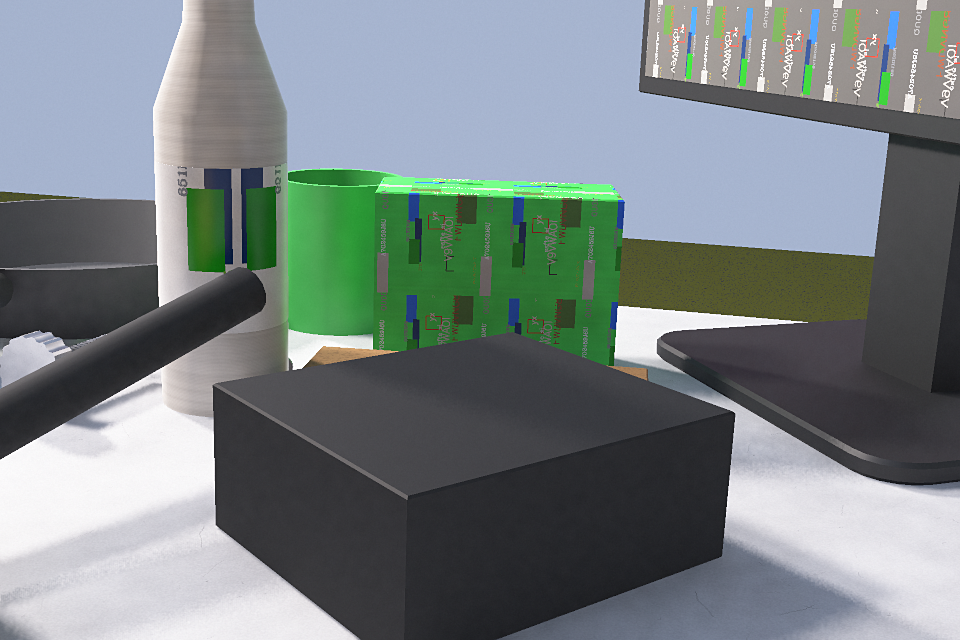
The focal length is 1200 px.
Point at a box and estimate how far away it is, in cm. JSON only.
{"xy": [468, 484], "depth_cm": 34.4}
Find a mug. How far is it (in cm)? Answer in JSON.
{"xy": [331, 250], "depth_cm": 68.2}
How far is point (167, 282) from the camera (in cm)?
54.5
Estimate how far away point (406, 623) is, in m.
0.341
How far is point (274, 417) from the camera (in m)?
0.391
